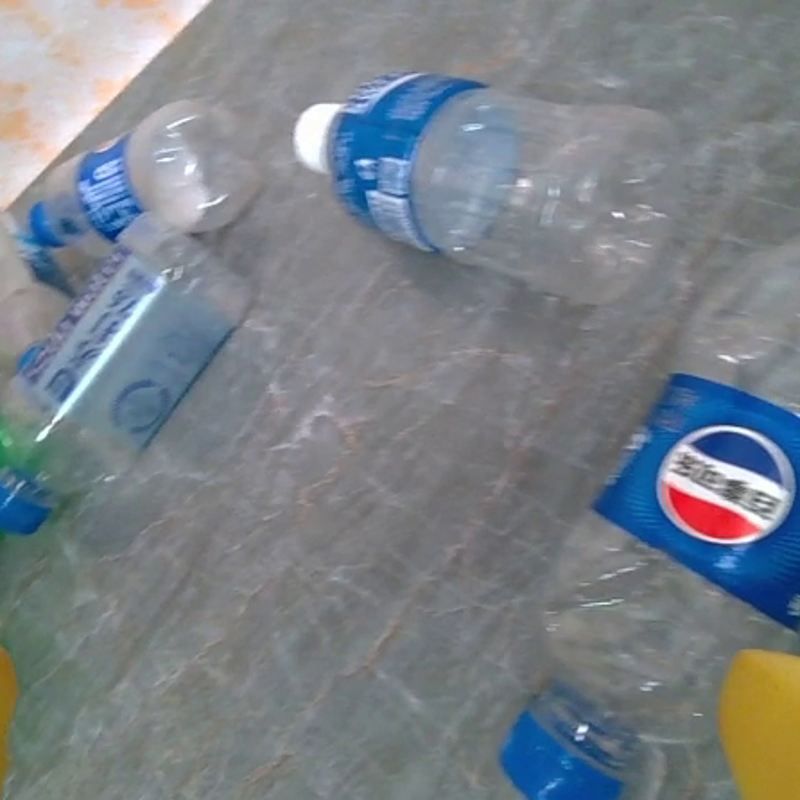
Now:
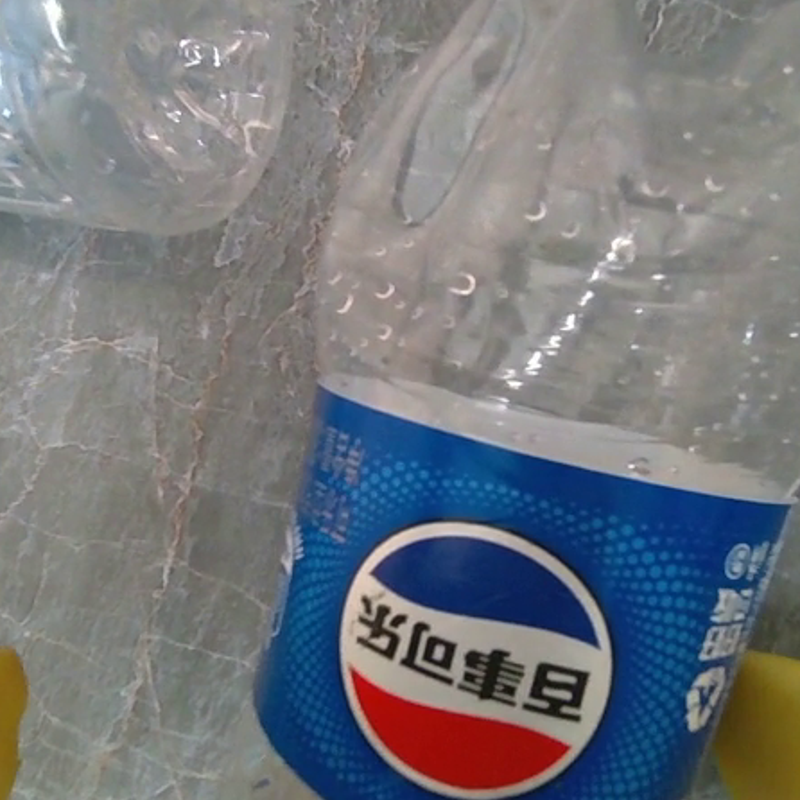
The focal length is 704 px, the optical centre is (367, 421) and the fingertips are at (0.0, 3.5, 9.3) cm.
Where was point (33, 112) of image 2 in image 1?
[552, 225]
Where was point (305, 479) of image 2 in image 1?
[655, 411]
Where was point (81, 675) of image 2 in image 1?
[422, 534]
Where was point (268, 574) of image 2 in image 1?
[565, 502]
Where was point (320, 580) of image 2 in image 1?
[657, 448]
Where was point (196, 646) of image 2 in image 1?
[505, 533]
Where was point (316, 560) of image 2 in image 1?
[657, 440]
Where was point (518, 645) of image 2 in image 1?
[751, 481]
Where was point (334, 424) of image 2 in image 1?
[683, 385]
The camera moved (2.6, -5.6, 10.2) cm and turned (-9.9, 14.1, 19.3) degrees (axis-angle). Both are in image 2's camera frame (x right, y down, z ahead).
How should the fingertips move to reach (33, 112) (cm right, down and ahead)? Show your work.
Same point in image 1: (552, 225)
Lens distortion: small
Corrected for the turn = (552, 225) rotated by (9.9, -14.1, -19.3) degrees = (285, 69)
Parallax in x = 285 - 33 = 252 px
Pixels from centre = 285 - 367 = -82 px
Depth = (focal length * move right - pixels from centre * move ahead) / parallax = (704 * 2.6 - (-82) * 10.2) / 252 = (1830.4 - (-836.4)) / 252 = 2666.8 / 252 = 10.6 cm
Right of the camera = (x - centre x) * depth / focal length = (33 - 367) * 10.6 / 704 = -5.0 cm
Down from the camera = (y - centre y) * depth / focal length = (112 - 421) * 10.6 / 704 = -4.7 cm
From the fingertips = (right, down, depth) - fingertips = (-5.0, -4.7, 10.6) - (0.0, 3.5, 9.3) = (-5.0, -8.2, 1.3) cm
Would the fingertips close on that exact spot? no
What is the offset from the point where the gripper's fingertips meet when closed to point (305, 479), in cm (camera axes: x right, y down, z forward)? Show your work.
Same point in image 1: (655, 411)
Lens distortion: small
Corrected for the turn = (655, 411) rotated by (9.9, -14.1, -19.3) degrees = (437, 230)
Parallax in y = 230 - 479 = -249 px
Pixels from centre = 230 - 421 = -191 px
Depth = (focal length * move down - pixels from centre * move ahead) / parallax = (704 * (-5.6) - (-191) * 10.2) / (-249) = (-3942.4 - (-1948.2)) / (-249) = -1994.2 / (-249) = 8.0 cm
Right of the camera = (x - centre x) * depth / focal length = (305 - 367) * 8.0 / 704 = -0.7 cm
Down from the camera = (y - centre y) * depth / focal length = (479 - 421) * 8.0 / 704 = 0.7 cm
From the fingertips = (right, down, depth) - fingertips = (-0.7, 0.7, 8.0) - (0.0, 3.5, 9.3) = (-0.7, -2.8, -1.3) cm
Would the fingertips close on that exact spot? no
